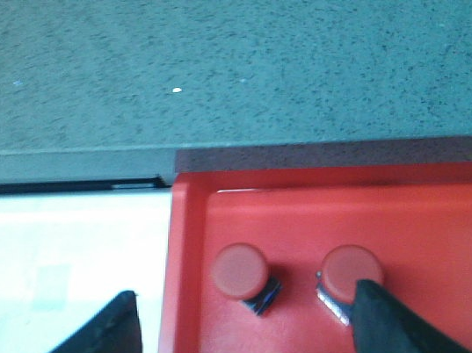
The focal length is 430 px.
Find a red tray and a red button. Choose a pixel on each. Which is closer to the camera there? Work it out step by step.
Red tray: at (442, 224), depth ~ 34.4 cm
Red button: at (239, 270), depth ~ 27.7 cm
Compare the depths: 27.7 < 34.4
Closer to the camera: red button
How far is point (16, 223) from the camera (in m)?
0.40
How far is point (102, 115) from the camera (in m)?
0.32
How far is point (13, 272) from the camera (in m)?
0.38
